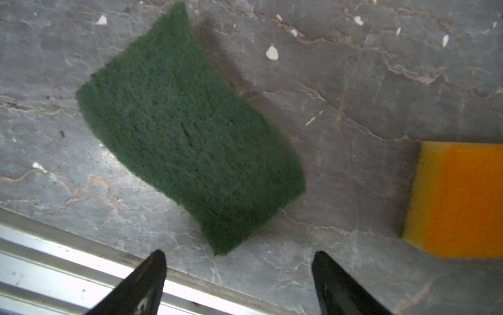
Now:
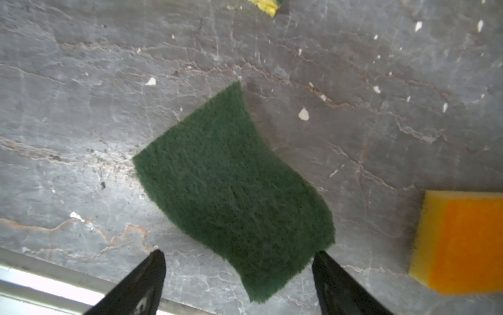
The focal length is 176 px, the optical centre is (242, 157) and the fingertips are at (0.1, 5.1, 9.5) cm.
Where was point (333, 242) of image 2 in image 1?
[304, 191]
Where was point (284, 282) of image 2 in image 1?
[249, 233]
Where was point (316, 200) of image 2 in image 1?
[280, 140]
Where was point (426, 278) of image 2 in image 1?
[422, 240]
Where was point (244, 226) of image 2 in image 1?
[198, 169]
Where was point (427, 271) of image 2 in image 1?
[423, 232]
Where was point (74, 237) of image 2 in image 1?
[39, 189]
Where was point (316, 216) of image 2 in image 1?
[281, 160]
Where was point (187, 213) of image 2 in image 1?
[135, 153]
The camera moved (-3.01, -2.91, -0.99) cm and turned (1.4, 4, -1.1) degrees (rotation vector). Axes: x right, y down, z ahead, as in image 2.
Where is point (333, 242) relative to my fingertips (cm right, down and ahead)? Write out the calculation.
Match in image 1: (304, 191)
Lens distortion: small
Corrected for the turn = (304, 191) rotated by (-1.4, -4, 1.1) degrees = (290, 196)
Shift in y = 196 - 242 = -46 px
Pixels from centre = 196 - 157 = 39 px
Depth = (focal length * move down - pixels from centre * move ahead) / shift = (176 * (-2.91) - 39 * (-0.99)) / (-46) = (-512.16 - (-38.61)) / (-46) = -473.55 / (-46) = 10.3 cm
Right of the camera ≈ 5.3 cm
Down from the camera ≈ 4.6 cm
Offset = (right, down, depth) - fingertips = (5.3, 4.6, 10.3) - (0.1, 5.1, 9.5) = (5.2, -0.5, 0.8) cm
Would closing now pinch that exact spot? no
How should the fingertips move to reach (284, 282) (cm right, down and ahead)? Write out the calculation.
Match in image 1: (249, 233)
Lens distortion: small
Corrected for the turn = (249, 233) rotated by (-1.4, -4, 1.1) degrees = (235, 238)
Shift in x = 235 - 284 = -49 px
Pixels from centre = 235 - 242 = -7 px
Depth = (focal length * move right - pixels from centre * move ahead) / shift = (176 * (-3.01) - (-7) * (-0.99)) / (-49) = (-529.76 - 6.93) / (-49) = -536.69 / (-49) = 11.0 cm
Right of the camera ≈ 2.7 cm
Down from the camera ≈ 7.3 cm
Offset = (right, down, depth) - fingertips = (2.7, 7.3, 11.0) - (0.1, 5.1, 9.5) = (2.6, 2.2, 1.5) cm
Would closing now pinch that exact spot? no
